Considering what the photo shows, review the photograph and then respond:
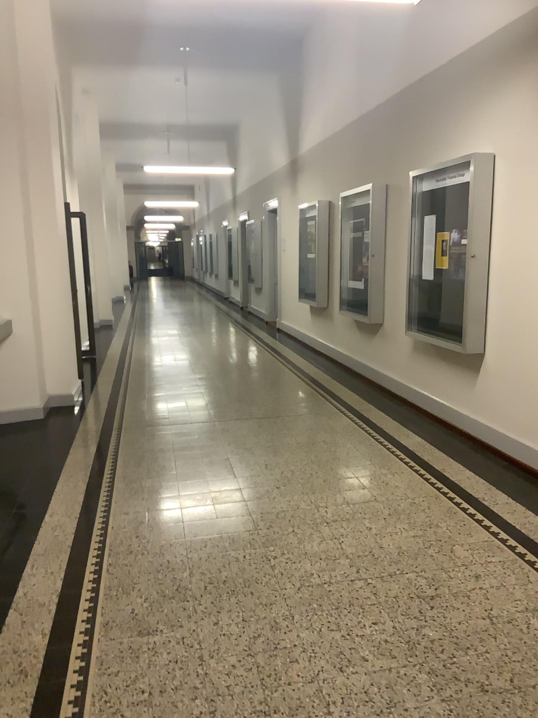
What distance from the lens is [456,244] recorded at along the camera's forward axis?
4.84 meters

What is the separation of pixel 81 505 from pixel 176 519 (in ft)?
2.14

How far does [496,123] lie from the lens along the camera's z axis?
4.27 meters

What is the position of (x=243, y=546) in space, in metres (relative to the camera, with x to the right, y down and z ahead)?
(-0.13, 1.02, 3.12)

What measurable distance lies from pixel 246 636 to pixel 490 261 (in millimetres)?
3247

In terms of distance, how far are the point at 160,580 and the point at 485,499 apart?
202 centimetres

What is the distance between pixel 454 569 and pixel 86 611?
1704 mm

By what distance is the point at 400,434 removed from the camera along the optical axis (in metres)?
4.89

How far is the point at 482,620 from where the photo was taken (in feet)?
8.16

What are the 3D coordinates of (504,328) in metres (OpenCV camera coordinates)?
(1.74, -0.17, 4.41)

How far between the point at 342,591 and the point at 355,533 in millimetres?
587

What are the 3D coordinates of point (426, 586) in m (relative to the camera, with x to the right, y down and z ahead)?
(0.72, 1.07, 2.73)

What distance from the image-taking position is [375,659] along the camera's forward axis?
7.43 ft

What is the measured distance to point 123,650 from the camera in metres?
2.32

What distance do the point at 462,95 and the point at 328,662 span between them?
4126 millimetres

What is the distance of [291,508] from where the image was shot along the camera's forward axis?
11.8 feet

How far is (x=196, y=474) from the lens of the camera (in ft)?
13.6

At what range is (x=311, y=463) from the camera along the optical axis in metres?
4.34
